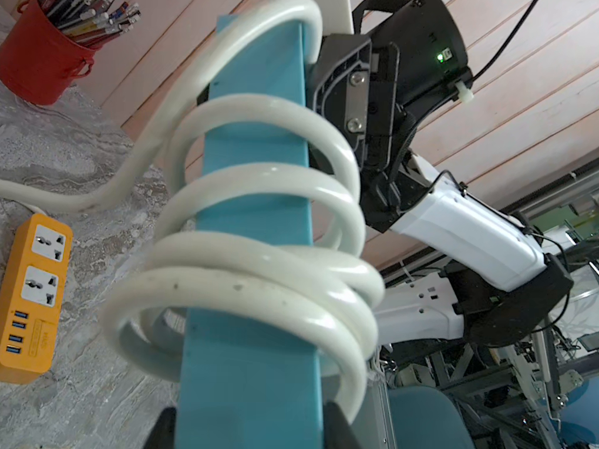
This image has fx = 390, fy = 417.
The red pencil cup at pixel <37, 59> closer than the boxy orange strip at pixel <29, 295>?
no

How far is the red pencil cup at pixel <37, 59> located from the surface at <150, 141>?
481 millimetres

The surface at <150, 141> is how far from the camera?
112 millimetres

how far apart the surface at <44, 16> and the boxy orange strip at pixel <29, 295>
309 millimetres

between the surface at <438, 125> and the surface at <204, 67> which is further from camera
the surface at <438, 125>

Could you figure out which of the surface at <59, 51> and the surface at <556, 34> is farther away?
the surface at <556, 34>

